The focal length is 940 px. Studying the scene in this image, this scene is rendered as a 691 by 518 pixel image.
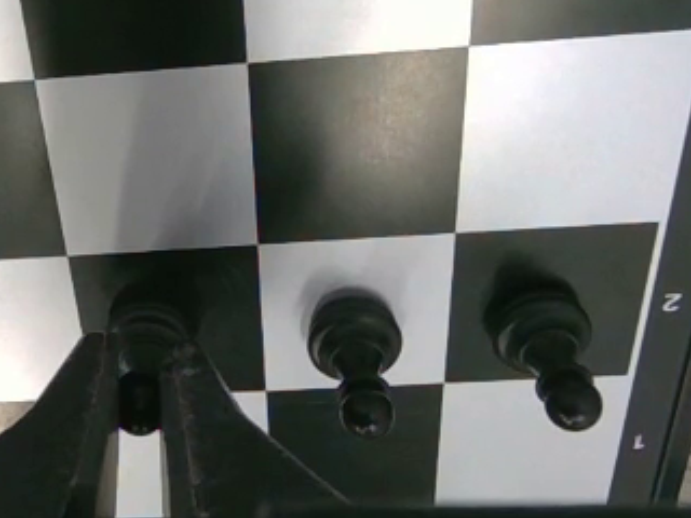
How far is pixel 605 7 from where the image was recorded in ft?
0.453

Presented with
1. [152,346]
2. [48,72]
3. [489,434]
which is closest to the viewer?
[48,72]

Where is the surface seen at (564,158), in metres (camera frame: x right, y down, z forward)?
(0.032, -0.015, 0.151)

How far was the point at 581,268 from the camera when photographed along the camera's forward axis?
0.163 m

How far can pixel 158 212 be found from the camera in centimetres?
14.7

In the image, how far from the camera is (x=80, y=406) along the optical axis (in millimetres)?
104

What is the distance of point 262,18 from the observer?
132 millimetres

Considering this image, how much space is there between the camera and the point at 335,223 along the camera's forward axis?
152 millimetres

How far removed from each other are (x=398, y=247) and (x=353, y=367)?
0.069ft

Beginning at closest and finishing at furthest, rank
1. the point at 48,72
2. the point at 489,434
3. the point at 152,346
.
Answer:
the point at 48,72 → the point at 152,346 → the point at 489,434

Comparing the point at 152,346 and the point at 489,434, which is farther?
the point at 489,434

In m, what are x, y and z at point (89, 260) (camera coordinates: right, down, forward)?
(-0.042, 0.000, 0.150)

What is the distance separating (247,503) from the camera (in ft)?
0.265

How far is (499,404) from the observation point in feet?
0.583

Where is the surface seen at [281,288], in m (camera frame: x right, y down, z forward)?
(-0.011, 0.005, 0.158)

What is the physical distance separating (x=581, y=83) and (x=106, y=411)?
8.4cm

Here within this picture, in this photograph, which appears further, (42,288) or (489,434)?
(489,434)

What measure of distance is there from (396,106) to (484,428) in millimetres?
68

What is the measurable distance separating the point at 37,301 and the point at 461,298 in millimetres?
72

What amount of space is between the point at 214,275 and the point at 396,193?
3.2 centimetres

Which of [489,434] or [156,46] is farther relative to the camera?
[489,434]

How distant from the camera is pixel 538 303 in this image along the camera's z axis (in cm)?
16.2

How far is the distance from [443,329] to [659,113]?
48mm
